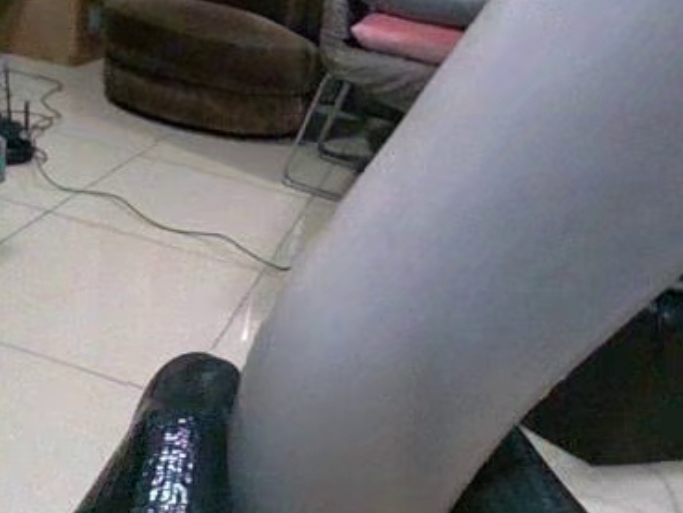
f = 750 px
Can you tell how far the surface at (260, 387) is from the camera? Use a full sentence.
From where the picture was taken, the surface at (260, 387) is about 6.9 cm away.
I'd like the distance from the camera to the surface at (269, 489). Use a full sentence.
Looking through the camera, the surface at (269, 489) is about 6.5 cm away.
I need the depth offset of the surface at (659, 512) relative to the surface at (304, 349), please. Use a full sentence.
How much farther the surface at (659, 512) is than the surface at (304, 349) from the camera: 110.7 cm.
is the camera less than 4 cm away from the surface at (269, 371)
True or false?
False
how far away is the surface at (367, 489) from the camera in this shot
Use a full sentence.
The distance from the camera to the surface at (367, 489) is 6.1 cm.
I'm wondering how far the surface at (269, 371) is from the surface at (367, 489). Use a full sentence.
As the crow flies, the surface at (367, 489) to the surface at (269, 371) is 1.5 cm.
